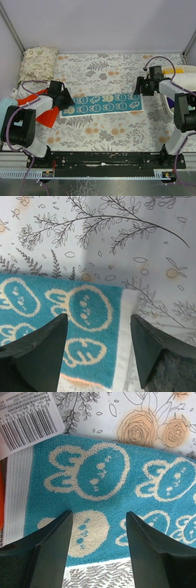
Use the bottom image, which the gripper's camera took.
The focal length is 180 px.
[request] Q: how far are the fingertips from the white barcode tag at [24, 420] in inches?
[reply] about 3.5 in
